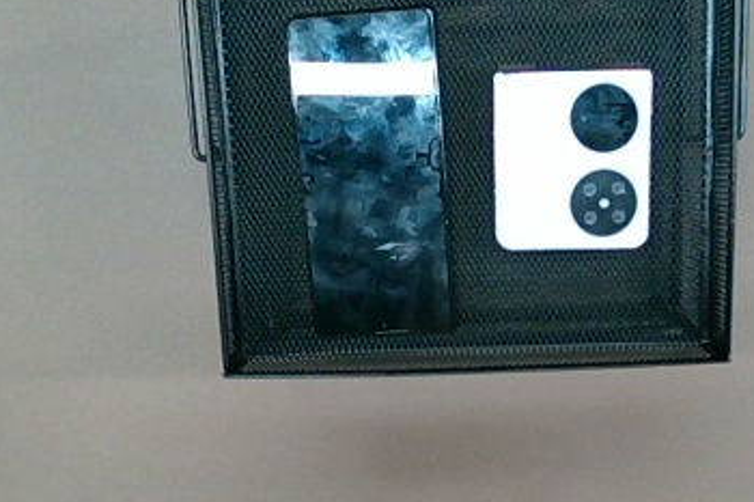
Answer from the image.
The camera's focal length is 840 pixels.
- What's the actual width across the slim black phone at column 365, row 80? Round it. Use a full sentence.
- The slim black phone at column 365, row 80 measures 0.07m across.
- How long is the slim black phone at column 365, row 80 please? Round it. Use a full sentence.
- The object referred to as the slim black phone at column 365, row 80 is roughly 0.16m long.
